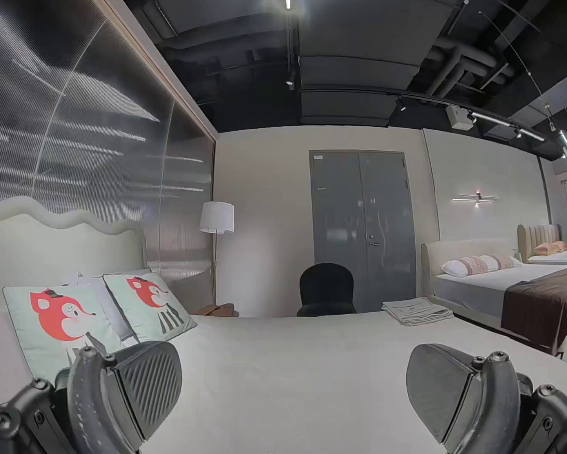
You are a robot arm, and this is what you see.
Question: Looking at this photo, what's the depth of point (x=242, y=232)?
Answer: About 9.5 ft

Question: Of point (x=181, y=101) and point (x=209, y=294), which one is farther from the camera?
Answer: Point (x=209, y=294)

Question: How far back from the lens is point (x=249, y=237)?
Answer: About 9.4 ft

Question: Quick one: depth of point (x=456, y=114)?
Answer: About 8.9 ft

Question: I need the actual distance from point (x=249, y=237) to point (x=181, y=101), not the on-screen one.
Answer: About 6.1 ft

